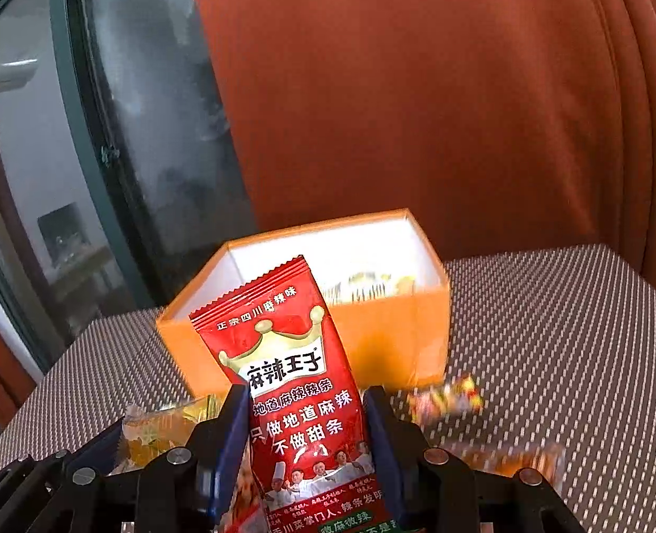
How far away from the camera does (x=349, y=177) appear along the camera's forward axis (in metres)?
0.481

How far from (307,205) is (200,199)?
33.7 centimetres

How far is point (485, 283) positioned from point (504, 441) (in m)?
0.267

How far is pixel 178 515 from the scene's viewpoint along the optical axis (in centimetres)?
4.7

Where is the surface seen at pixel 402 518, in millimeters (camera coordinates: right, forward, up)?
(18, 57, -56)

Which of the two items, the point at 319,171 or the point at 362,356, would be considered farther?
the point at 319,171

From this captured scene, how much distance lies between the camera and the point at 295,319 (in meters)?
0.126

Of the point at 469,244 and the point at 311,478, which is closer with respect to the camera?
the point at 311,478

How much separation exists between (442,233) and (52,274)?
49.29 inches

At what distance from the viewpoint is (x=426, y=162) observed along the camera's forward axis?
1.521ft

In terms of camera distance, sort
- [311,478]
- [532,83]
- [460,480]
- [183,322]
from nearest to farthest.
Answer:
[460,480]
[311,478]
[183,322]
[532,83]

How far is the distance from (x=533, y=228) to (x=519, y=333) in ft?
0.862

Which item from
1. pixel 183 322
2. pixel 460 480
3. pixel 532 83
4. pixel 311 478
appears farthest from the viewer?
pixel 532 83

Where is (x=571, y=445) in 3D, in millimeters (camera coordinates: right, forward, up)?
(215, 191, -142)

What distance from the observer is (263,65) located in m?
0.398

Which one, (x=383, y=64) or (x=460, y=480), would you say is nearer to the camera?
(x=460, y=480)

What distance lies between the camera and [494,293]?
0.419 metres

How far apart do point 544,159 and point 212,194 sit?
26.49 inches

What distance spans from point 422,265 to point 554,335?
0.186 metres

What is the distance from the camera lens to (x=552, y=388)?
0.253 meters

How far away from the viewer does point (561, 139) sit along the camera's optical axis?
1.375 feet

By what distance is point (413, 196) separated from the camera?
1.609 ft

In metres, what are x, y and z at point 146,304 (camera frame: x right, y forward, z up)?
(-0.467, 0.748, -0.087)
